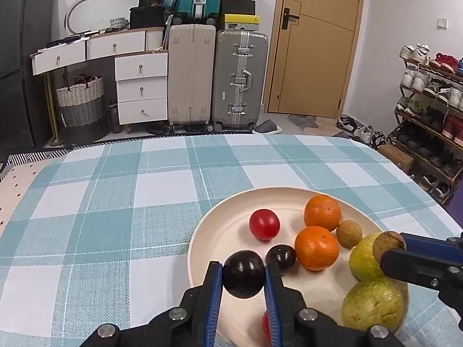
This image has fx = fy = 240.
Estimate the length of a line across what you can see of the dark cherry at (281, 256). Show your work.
Real size ≈ 2.9 cm
Edges: (269, 249), (294, 264)
Apparent size = √((294 − 269)² + (264 − 249)²) = 29 px
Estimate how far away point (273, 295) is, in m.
0.092
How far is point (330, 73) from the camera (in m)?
2.123
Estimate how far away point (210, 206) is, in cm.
30.5
